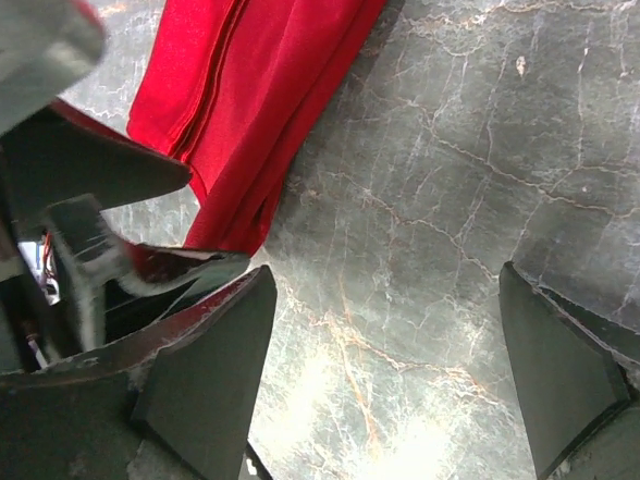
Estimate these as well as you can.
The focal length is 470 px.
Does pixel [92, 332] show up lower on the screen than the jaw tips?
yes
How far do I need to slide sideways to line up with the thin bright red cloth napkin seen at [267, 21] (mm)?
left 60 millimeters
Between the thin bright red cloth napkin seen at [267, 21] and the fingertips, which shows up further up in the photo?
the thin bright red cloth napkin seen at [267, 21]
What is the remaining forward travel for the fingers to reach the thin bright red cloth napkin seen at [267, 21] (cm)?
14.4 centimeters
